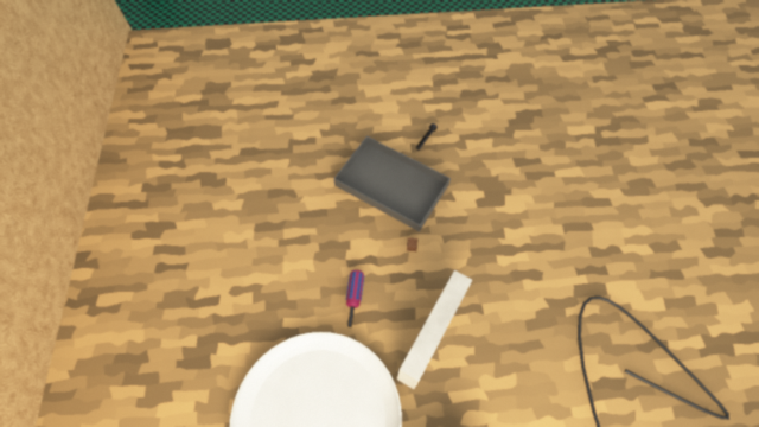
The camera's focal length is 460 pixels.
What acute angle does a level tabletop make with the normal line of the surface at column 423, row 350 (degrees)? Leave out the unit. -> 90
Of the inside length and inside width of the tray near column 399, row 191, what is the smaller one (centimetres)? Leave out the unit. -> 10.6
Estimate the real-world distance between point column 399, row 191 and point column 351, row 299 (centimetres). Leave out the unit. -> 21.9
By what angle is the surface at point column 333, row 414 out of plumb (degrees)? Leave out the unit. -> 90
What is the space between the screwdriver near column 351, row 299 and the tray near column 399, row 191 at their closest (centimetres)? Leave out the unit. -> 11.5
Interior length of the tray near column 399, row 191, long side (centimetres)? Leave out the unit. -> 17.1
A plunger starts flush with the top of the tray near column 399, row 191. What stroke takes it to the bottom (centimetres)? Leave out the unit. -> 2.1
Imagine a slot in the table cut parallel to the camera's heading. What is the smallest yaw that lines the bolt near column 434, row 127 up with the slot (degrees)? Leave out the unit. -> 33
